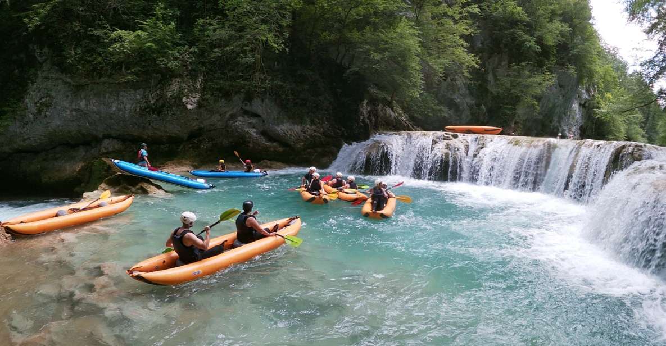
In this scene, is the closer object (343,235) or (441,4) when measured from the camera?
(343,235)

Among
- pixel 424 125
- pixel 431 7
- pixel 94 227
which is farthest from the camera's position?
pixel 424 125

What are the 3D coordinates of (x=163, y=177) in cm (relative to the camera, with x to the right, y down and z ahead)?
(-492, 12, 1034)

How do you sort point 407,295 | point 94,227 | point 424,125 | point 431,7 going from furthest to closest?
point 424,125 → point 431,7 → point 94,227 → point 407,295

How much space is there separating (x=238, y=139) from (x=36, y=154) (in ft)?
22.0

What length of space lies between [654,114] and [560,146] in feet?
16.0

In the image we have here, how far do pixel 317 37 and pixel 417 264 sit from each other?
520 inches

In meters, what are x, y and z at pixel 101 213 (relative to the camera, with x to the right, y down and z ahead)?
(-4.54, 0.80, 6.97)

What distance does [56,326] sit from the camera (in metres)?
3.39

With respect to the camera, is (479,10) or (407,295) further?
(479,10)

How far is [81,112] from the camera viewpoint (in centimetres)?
1194

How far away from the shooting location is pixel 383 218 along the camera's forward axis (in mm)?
7762

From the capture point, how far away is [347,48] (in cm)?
1616

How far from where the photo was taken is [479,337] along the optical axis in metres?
3.59

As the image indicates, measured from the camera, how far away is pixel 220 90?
13703mm

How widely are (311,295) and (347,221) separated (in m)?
3.39

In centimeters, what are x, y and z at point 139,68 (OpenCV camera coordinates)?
(-659, -357, 1211)

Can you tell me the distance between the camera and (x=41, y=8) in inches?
437

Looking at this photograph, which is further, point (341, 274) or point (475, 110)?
point (475, 110)

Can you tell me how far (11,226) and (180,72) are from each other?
850 cm

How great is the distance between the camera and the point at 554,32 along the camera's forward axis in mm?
20016

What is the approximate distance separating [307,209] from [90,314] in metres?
5.34

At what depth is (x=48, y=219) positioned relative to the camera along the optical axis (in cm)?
628
